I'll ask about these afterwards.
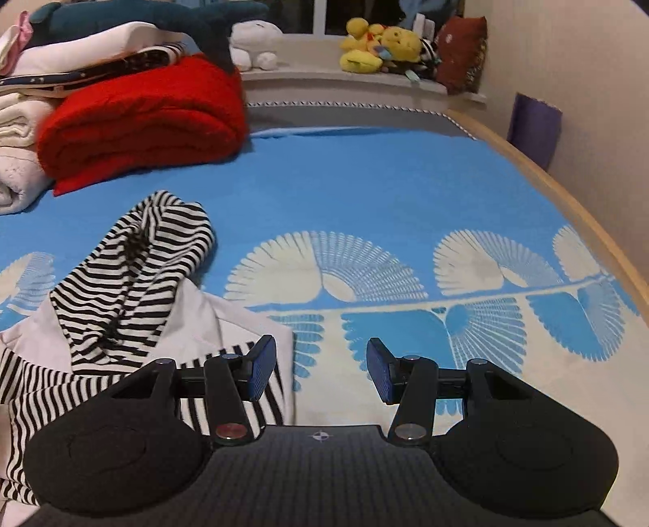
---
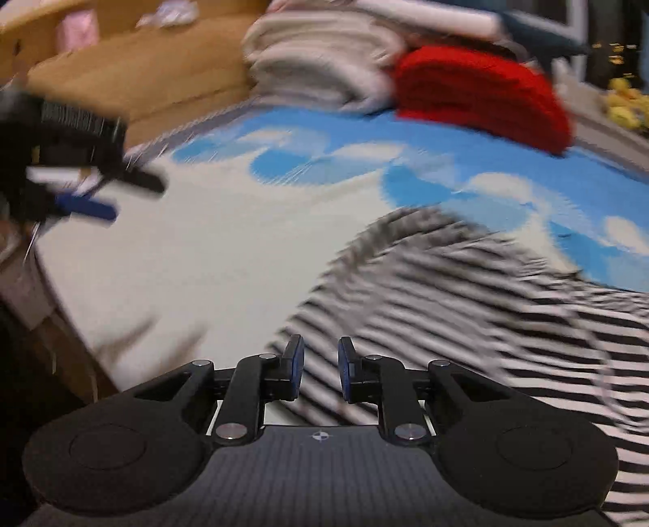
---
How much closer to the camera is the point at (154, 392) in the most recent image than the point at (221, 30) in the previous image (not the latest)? 0.489m
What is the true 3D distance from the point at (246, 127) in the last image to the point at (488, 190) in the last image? 0.689m
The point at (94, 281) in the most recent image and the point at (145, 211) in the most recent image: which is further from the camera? the point at (145, 211) in the most recent image
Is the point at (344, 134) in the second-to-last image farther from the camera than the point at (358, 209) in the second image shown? yes
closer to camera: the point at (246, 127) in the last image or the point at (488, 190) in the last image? the point at (488, 190) in the last image
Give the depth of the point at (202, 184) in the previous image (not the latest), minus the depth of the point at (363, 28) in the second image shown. -0.144m
